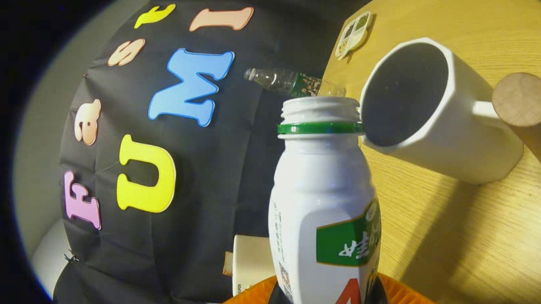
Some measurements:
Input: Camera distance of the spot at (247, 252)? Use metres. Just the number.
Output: 0.48
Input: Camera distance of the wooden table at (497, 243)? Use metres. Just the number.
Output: 0.07
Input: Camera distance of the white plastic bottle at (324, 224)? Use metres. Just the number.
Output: 0.08
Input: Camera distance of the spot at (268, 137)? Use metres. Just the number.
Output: 0.81
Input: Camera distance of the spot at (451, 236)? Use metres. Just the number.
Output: 0.12
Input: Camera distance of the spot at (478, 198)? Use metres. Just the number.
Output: 0.10
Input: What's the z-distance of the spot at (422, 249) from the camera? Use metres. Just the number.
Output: 0.14
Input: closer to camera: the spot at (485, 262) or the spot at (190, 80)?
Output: spot at (485, 262)
